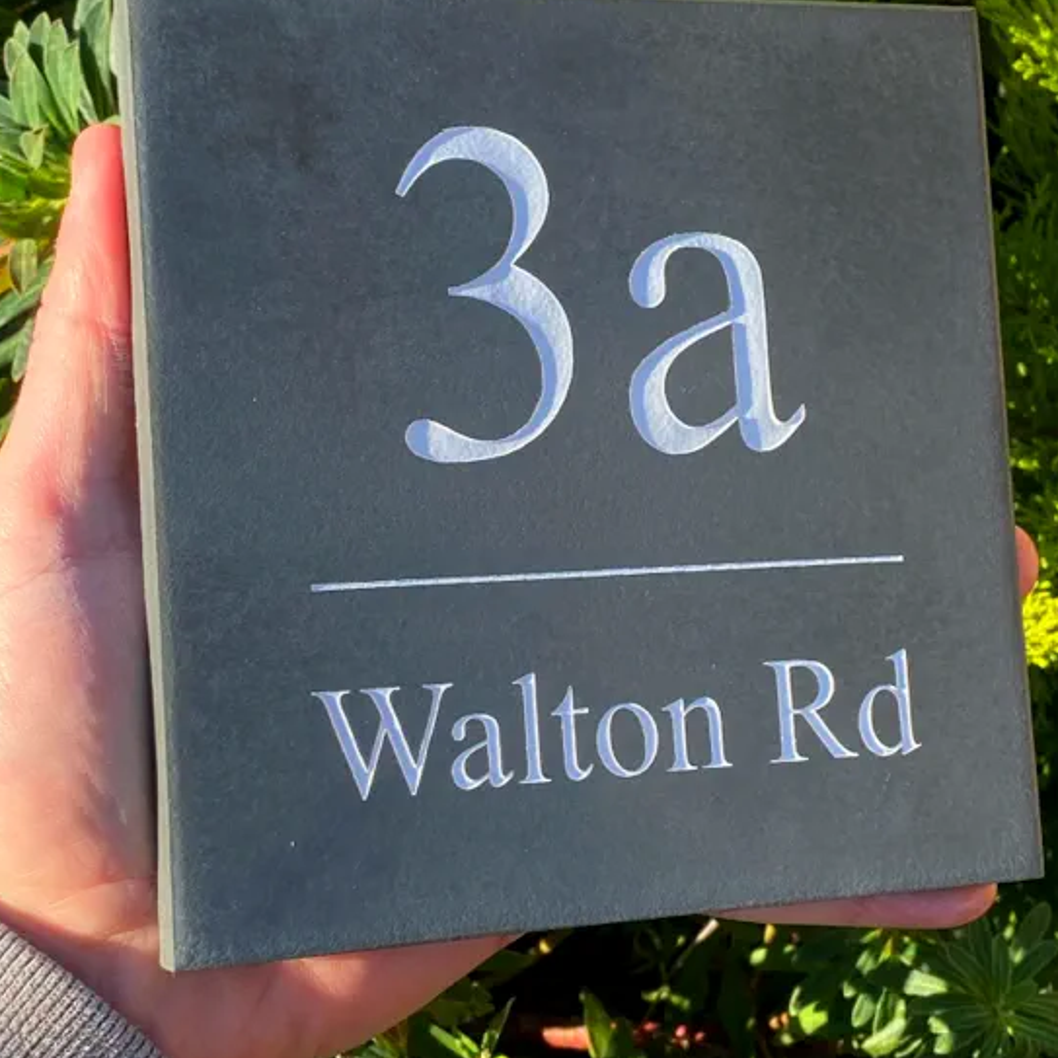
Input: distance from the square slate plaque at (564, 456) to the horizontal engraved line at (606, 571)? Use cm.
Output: 2.0 cm
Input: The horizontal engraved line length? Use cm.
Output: 9.7 cm
